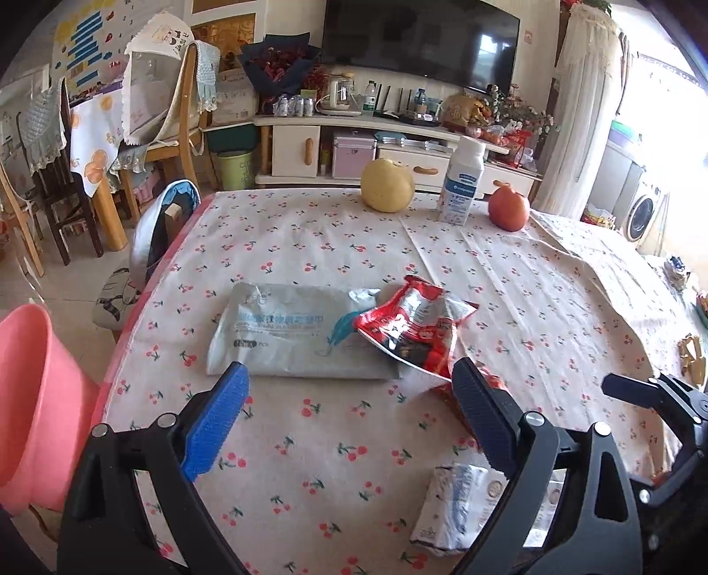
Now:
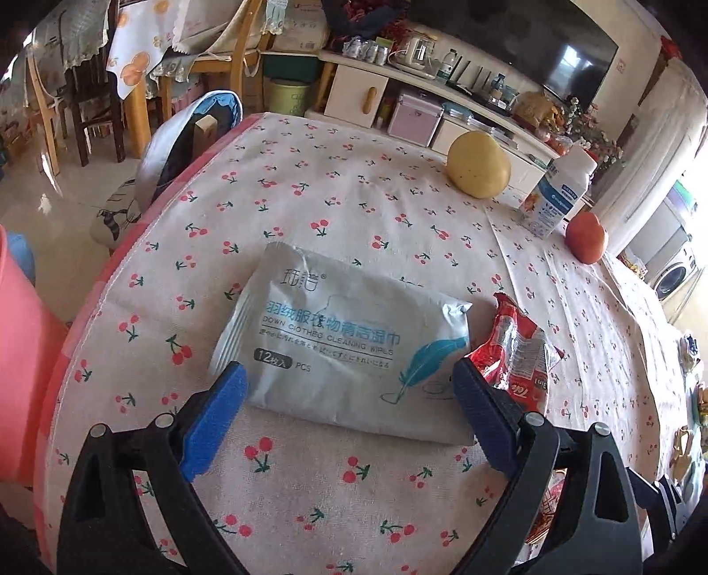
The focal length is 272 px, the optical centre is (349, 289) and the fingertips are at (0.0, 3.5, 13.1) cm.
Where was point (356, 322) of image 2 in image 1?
[294, 314]
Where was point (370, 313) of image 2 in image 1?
[301, 308]
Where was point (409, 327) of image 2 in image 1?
[328, 310]
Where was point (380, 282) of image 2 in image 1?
[307, 289]
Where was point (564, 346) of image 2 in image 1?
[491, 300]
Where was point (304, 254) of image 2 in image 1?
[257, 285]
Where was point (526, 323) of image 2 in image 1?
[432, 290]
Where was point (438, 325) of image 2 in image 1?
[348, 304]
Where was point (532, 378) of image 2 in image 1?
[436, 324]
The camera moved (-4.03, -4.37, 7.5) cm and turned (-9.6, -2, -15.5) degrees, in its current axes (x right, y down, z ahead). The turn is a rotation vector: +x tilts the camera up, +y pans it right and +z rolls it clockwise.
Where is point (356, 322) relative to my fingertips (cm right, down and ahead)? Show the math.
In image 1: (294, 314)
Lens distortion: small
Corrected for the turn = (294, 314) rotated by (9.6, 2, 15.5) degrees = (305, 255)
Disparity in y = 255 - 322 = -67 px
Pixels from centre = 255 - 289 = -34 px
Depth = (focal length * move down - pixels from centre * move ahead) / disparity = (272 * (-4.37) - (-34) * 7.5) / (-67) = (-1188.64 - (-255)) / (-67) = -933.64 / (-67) = 13.9 cm
Right of the camera = (x - centre x) * depth / focal length = (356 - 349) * 13.9 / 272 = 0.4 cm
Down from the camera = (y - centre y) * depth / focal length = (322 - 289) * 13.9 / 272 = 1.7 cm
From the fingertips = (right, down, depth) - fingertips = (0.4, 1.7, 13.9) - (0.0, 3.5, 13.1) = (0.4, -1.8, 0.8) cm
Would the fingertips close on that exact spot? maybe
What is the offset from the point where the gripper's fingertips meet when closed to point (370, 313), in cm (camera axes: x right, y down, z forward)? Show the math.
In image 1: (301, 308)
Lens distortion: small
Corrected for the turn = (301, 308) rotated by (9.6, 2, 15.5) degrees = (313, 251)
Disparity in y = 251 - 313 = -62 px
Pixels from centre = 251 - 289 = -38 px
Depth = (focal length * move down - pixels from centre * move ahead) / disparity = (272 * (-4.37) - (-38) * 7.5) / (-62) = (-1188.64 - (-285)) / (-62) = -903.64 / (-62) = 14.6 cm
Right of the camera = (x - centre x) * depth / focal length = (370 - 349) * 14.6 / 272 = 1.1 cm
Down from the camera = (y - centre y) * depth / focal length = (313 - 289) * 14.6 / 272 = 1.3 cm
From the fingertips = (right, down, depth) - fingertips = (1.1, 1.3, 14.6) - (0.0, 3.5, 13.1) = (1.1, -2.2, 1.5) cm
Would the fingertips close on that exact spot? no
